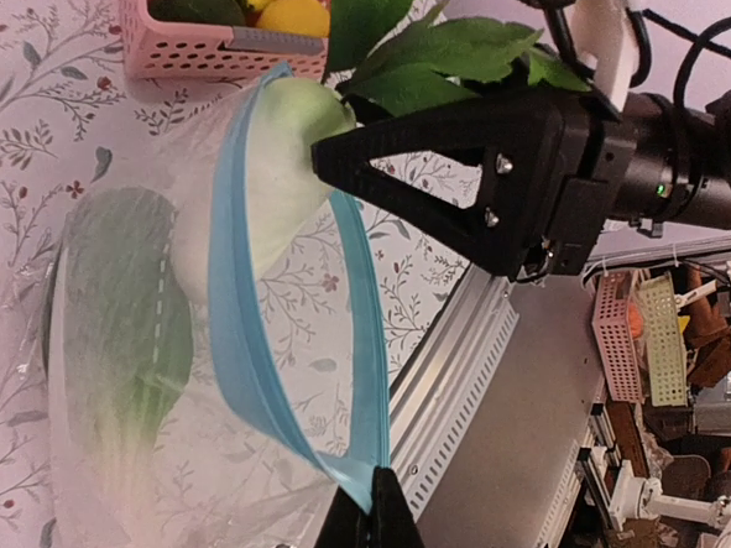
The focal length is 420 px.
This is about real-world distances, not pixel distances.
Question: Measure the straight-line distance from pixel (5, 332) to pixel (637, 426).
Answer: 1.577 m

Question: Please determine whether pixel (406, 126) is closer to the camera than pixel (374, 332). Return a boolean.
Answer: true

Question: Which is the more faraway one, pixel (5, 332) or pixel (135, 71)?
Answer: pixel (135, 71)

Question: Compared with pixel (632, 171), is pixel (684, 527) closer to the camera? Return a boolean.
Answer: false

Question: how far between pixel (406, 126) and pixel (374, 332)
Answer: 0.088 m

